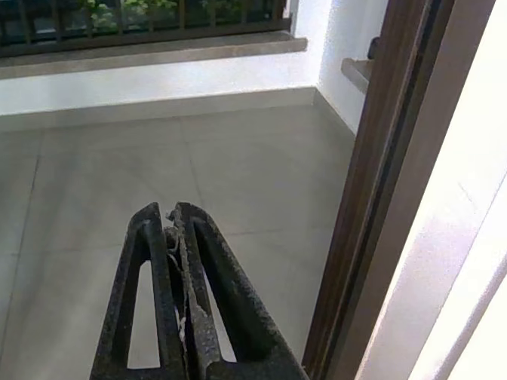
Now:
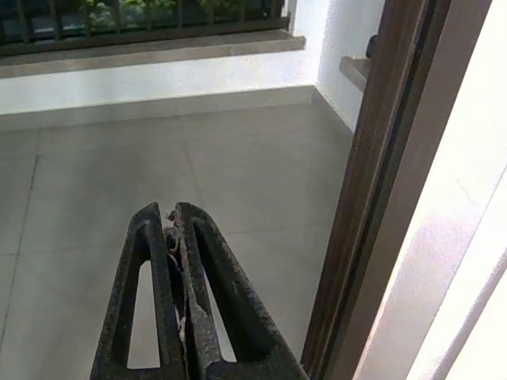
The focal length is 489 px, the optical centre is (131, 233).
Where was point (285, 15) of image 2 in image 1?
[287, 16]
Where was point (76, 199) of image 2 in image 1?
[77, 200]
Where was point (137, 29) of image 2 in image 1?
[139, 30]
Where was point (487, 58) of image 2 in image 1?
[488, 62]
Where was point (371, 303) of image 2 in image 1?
[372, 305]
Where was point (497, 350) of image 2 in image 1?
[498, 353]
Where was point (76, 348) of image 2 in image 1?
[77, 349]
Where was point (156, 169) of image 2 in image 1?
[157, 170]
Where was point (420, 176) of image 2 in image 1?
[422, 178]
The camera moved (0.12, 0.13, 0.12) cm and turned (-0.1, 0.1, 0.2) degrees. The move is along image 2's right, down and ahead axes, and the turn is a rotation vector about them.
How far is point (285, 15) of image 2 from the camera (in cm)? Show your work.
Same point in image 1: (287, 16)
Lens distortion: small
Corrected for the turn = (287, 16) rotated by (0.1, -0.1, -0.2) degrees = (285, 15)
Shift in x = 285 − 285 = 0 px, too small to triangulate
Depth ≈ 221.2 cm
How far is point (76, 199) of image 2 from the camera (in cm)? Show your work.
Same point in image 1: (77, 200)
Lens distortion: small
Corrected for the turn = (77, 200) rotated by (0.1, -0.1, -0.2) degrees = (76, 199)
Shift in x = 76 − 76 = 0 px, too small to triangulate
Depth ≈ 178.2 cm
